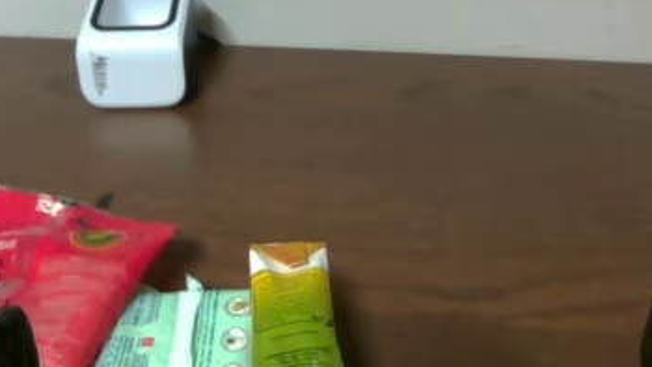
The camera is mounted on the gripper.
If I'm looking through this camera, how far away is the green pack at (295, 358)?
22.9 centimeters
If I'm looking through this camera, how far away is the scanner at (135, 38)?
48.0 centimeters
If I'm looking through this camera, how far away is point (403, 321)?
32.2 centimeters
